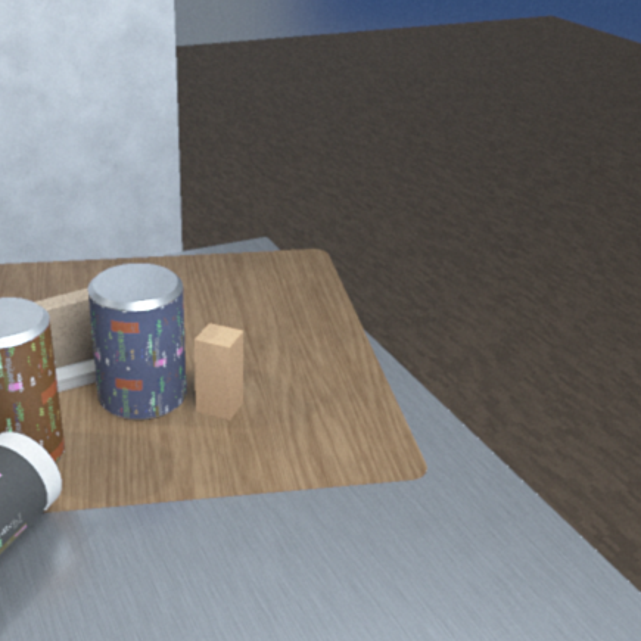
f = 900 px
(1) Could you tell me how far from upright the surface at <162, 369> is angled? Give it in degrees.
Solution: 0 deg
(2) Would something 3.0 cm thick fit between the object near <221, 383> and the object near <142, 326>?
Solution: no
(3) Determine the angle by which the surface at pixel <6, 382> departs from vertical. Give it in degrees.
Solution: 0 deg
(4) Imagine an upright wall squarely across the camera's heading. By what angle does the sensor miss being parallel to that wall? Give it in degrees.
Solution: 30 deg
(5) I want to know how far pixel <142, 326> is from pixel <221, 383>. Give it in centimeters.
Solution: 8.2 cm
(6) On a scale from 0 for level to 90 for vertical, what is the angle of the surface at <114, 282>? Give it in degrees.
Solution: 0 deg
